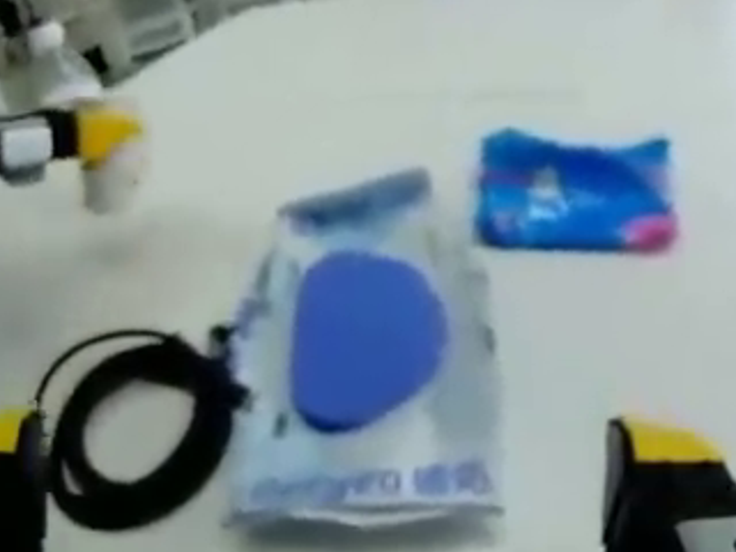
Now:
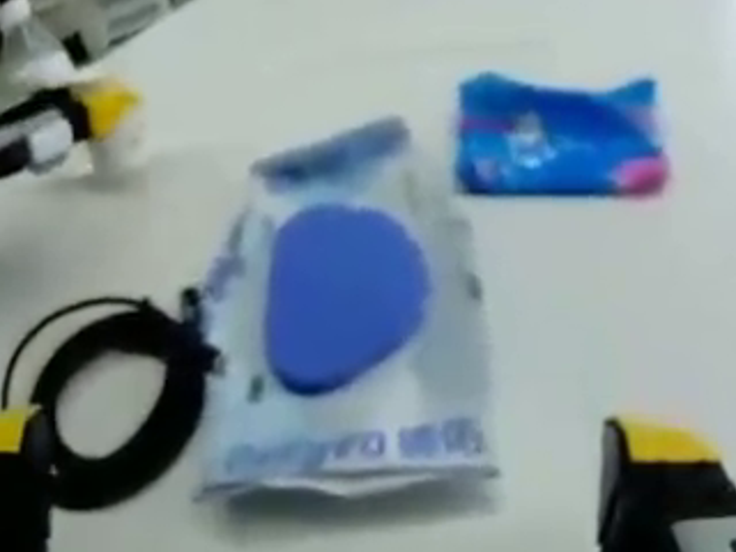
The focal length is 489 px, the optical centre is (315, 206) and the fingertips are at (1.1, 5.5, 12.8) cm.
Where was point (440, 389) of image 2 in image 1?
[454, 433]
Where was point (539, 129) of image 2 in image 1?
[555, 184]
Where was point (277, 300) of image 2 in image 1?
[301, 341]
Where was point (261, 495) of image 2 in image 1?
[284, 525]
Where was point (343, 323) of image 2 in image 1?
[365, 367]
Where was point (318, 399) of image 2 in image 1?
[338, 437]
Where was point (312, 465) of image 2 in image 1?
[333, 499]
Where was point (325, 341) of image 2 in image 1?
[348, 383]
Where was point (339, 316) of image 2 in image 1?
[361, 360]
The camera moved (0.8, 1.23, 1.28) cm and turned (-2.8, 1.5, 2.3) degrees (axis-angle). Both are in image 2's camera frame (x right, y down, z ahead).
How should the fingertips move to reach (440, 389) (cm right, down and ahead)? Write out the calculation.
In image 1: (454, 433)
Lens distortion: too large to triangulate
Depth ~ 16.6 cm
Right of the camera ~ 4.6 cm
Down from the camera ~ 6.7 cm
Offset = (right, down, depth) - fingertips = (4.6, 6.7, 16.6) - (1.1, 5.5, 12.8) = (3.5, 1.2, 3.8) cm
Between the fingers? no
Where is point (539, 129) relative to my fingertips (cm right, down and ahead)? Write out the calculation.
In image 1: (555, 184)
Lens distortion: too large to triangulate
Depth ~ 26.9 cm
Right of the camera ~ 13.4 cm
Down from the camera ~ -4.6 cm
Offset = (right, down, depth) - fingertips = (13.4, -4.6, 26.9) - (1.1, 5.5, 12.8) = (12.3, -10.1, 14.1) cm
Between the fingers? no
